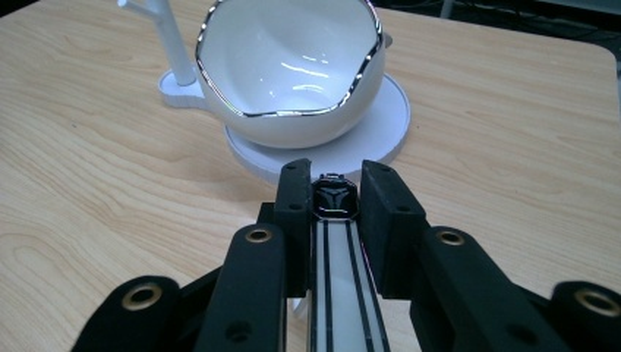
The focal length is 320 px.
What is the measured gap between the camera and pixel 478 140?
0.897 ft

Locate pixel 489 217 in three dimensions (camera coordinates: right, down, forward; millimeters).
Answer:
(128, 30, 226)

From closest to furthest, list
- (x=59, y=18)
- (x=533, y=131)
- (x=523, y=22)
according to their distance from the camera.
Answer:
(x=533, y=131) < (x=59, y=18) < (x=523, y=22)

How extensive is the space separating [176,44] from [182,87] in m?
0.04

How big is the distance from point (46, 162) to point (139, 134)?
0.08 metres

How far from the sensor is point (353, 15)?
0.24 meters

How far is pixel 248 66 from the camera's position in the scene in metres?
0.28

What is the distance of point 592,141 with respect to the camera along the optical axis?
0.27 meters

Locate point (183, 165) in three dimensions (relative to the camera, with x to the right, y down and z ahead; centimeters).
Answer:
(-10.9, -0.9, 27.4)

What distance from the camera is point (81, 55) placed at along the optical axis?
1.331 feet

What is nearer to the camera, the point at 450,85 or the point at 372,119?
the point at 372,119

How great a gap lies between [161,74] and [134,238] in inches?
8.46

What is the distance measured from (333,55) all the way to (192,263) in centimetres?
20.0

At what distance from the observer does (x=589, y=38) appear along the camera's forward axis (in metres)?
1.54

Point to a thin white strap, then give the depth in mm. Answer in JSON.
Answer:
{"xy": [340, 279], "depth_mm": 79}

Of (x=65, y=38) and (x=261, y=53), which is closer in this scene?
(x=261, y=53)

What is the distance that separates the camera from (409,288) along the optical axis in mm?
80

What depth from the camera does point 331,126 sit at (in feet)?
0.69
